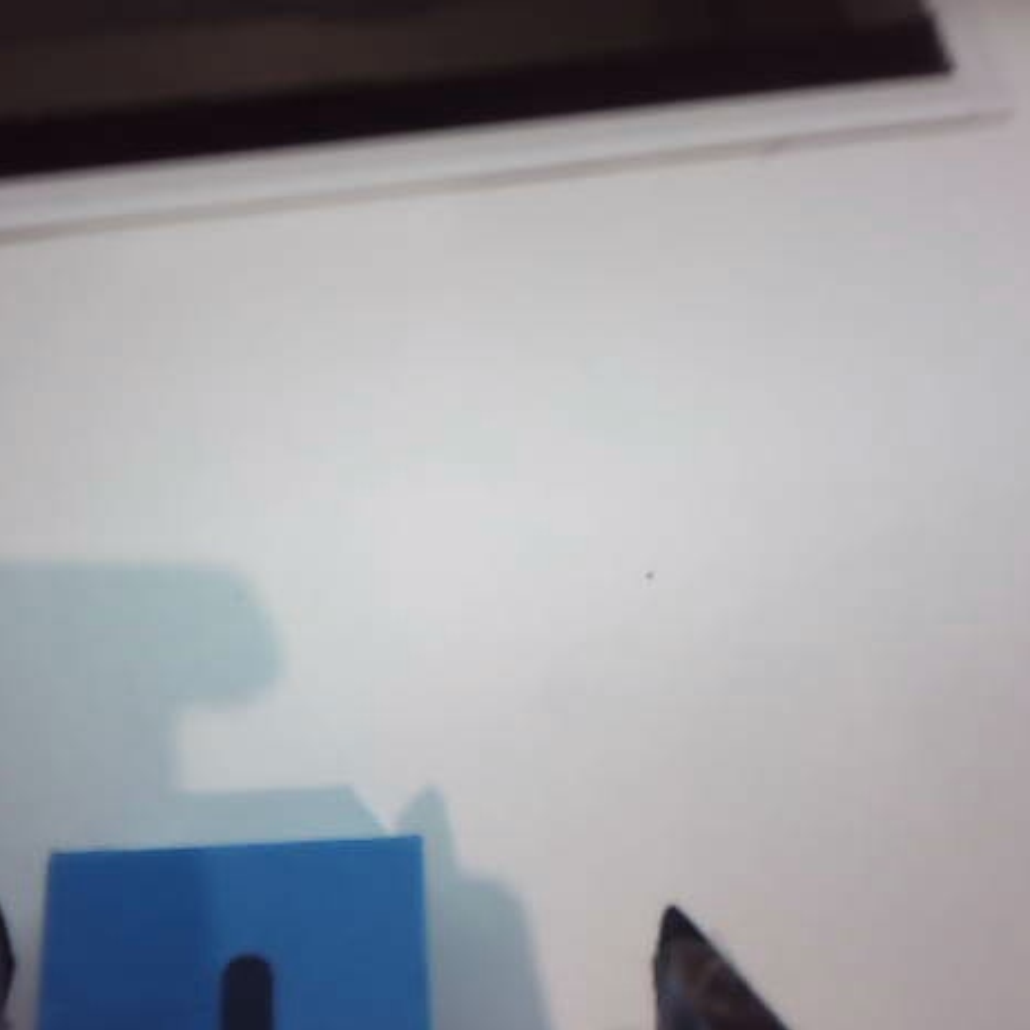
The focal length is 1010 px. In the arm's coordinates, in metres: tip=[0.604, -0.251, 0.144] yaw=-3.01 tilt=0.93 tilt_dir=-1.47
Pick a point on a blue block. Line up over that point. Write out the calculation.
Blue block: pixel (148, 926)
Spot straight below the gripper: (339, 958)
Gap right in the picture ≈ -0.024 m
Gap up in the picture ≈ 0.003 m
Picture right, in the arm's axes = (cos(yaw), sin(yaw)) = (cos(-3.01), sin(-3.01)) = (-0.991, -0.131)
Picture up, in the arm's axes = (-sin(yaw), cos(yaw)) = (0.131, -0.991)
Move = gap right × picture right + gap up × picture up = -0.024 × (-0.991, -0.131) + 0.003 × (0.131, -0.991) = (0.024, 0.000) m
New position = tip + move = (0.604, -0.251) + (0.024, 0.000) = (0.628, -0.251) m
Distance to move = √(0.024² + 0.000²) = 0.024 m
Lined up already (within 0.02 m)? 0.024 ≥ 0.02, so no
